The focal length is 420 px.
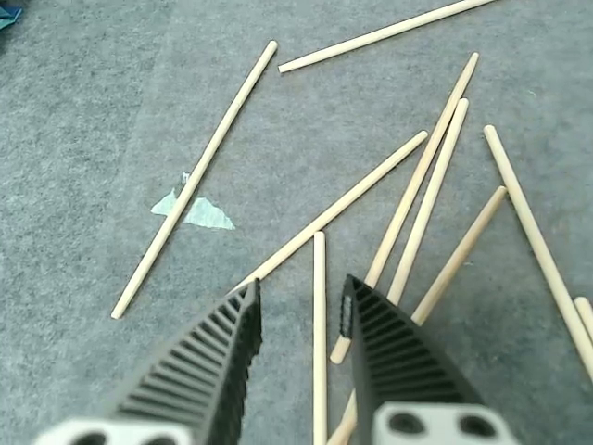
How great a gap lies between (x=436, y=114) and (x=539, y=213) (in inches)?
2.98

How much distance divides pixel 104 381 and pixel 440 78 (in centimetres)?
24.4

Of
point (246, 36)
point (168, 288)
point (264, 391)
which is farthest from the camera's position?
point (246, 36)

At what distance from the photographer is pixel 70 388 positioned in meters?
0.205

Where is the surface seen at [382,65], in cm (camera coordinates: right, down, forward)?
(5.3, -9.6, 25.7)

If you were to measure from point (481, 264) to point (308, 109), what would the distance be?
13.0cm

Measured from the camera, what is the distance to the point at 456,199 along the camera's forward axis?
0.214 m

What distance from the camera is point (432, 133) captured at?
232 mm

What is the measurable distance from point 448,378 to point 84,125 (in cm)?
27.1

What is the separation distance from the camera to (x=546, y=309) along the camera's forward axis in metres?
0.187

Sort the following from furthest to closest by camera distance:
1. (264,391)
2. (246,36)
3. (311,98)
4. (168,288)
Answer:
1. (246,36)
2. (311,98)
3. (168,288)
4. (264,391)

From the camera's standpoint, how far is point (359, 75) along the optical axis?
0.256 m

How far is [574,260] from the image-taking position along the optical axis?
193 mm

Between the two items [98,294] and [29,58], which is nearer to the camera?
[98,294]

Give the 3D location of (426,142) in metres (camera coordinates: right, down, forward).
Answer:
(0.072, -0.044, 0.230)

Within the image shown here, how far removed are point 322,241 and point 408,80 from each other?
0.114 meters

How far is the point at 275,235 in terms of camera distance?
221 mm

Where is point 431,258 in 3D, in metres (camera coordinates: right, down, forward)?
(0.066, 0.017, 0.204)

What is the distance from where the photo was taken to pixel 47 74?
0.302 m

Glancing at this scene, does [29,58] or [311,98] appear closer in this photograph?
[311,98]

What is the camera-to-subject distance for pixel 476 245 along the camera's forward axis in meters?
0.203

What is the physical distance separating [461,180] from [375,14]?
131mm
